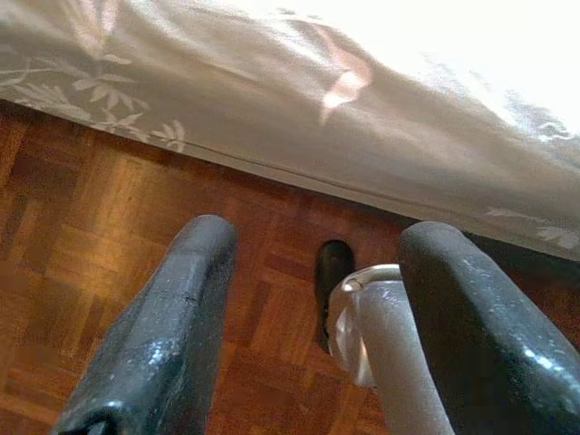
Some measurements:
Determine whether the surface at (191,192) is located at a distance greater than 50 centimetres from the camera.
yes
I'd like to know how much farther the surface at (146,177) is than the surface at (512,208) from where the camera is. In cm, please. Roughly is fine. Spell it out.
thirty-five centimetres
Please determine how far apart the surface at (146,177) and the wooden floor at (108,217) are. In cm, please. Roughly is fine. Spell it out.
eleven centimetres
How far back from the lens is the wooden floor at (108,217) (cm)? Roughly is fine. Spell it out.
sixty-nine centimetres
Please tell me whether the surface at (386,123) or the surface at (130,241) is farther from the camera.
the surface at (130,241)
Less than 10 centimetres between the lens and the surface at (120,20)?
no
